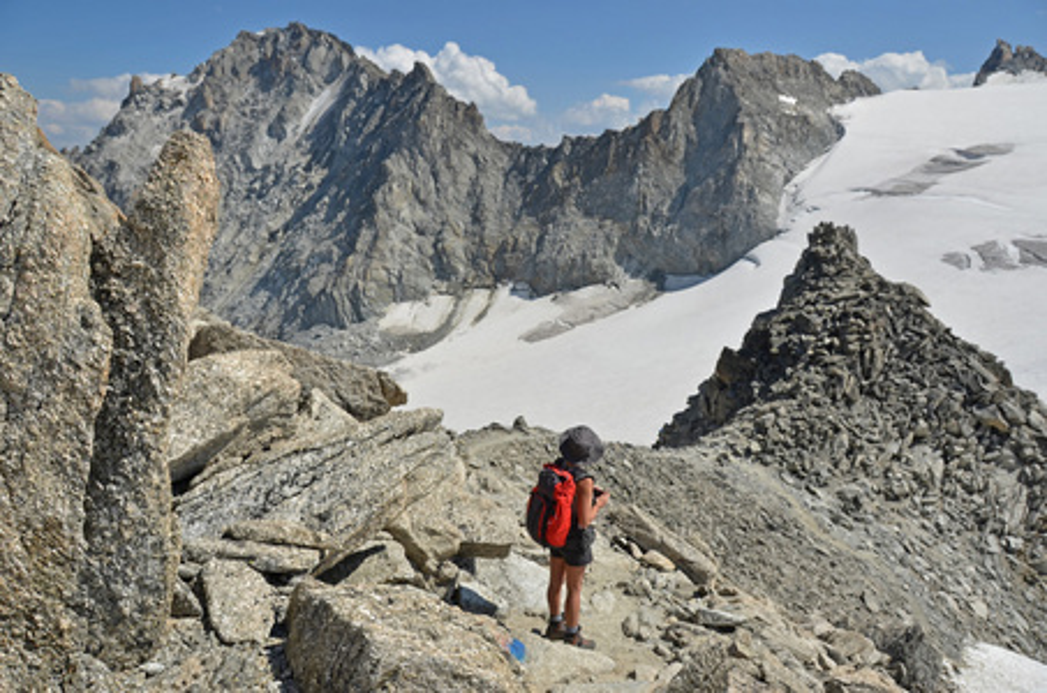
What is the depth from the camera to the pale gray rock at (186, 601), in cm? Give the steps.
Edges: (182, 579), (182, 618)
Real span across the line of sight ≈ 29.4 cm
Span in pixels = 618 − 579 = 39 px
Focal length ≈ 760 px
Distance = focal length × real span / span in pixels = 760 × 29.4 / 39 = 572.9 cm
